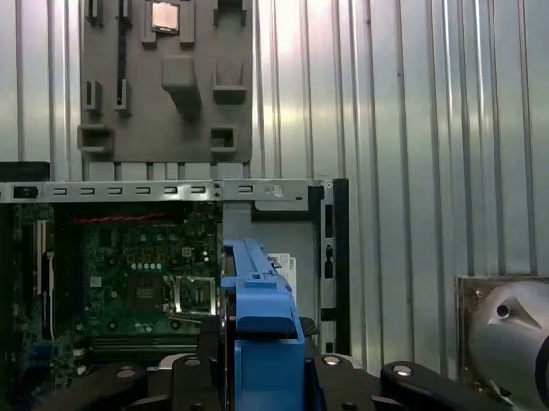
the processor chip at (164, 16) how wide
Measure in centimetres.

3.2

